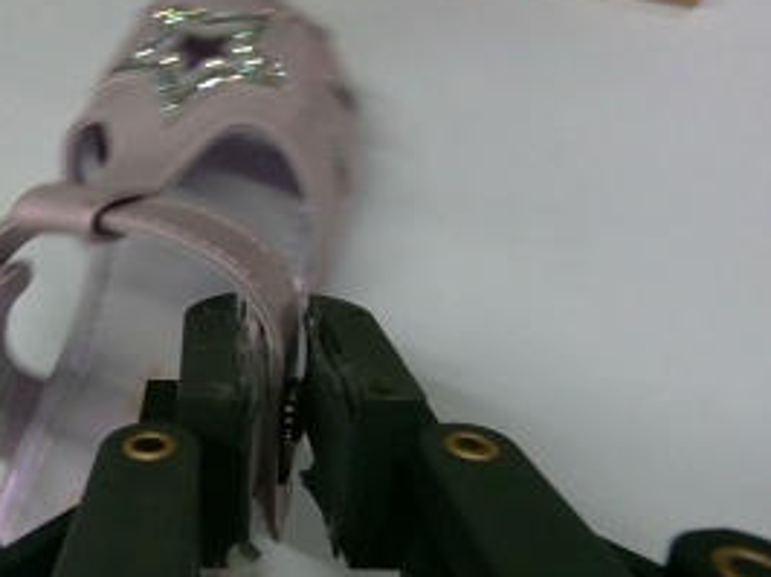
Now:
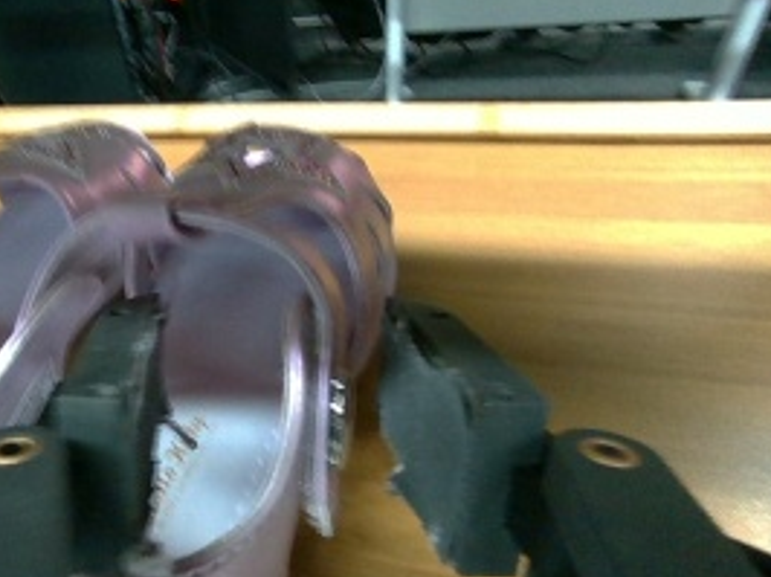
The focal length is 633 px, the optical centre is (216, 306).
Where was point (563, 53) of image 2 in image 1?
out of view
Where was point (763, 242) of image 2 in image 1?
out of view
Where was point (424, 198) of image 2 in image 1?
out of view
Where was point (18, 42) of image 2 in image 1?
out of view
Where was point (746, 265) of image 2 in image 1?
out of view
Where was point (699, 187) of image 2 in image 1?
out of view
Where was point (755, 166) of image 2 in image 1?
out of view
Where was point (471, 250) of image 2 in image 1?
out of view
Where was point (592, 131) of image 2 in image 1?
out of view
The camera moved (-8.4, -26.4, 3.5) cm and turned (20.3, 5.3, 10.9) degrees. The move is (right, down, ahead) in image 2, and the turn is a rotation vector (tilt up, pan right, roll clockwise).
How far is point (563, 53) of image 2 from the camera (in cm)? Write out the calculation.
In image 1: out of view, so can't triangulate
Estimated depth ≈ 181.0 cm
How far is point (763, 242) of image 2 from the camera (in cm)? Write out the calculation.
In image 1: out of view, so can't triangulate
Estimated depth ≈ 17.3 cm
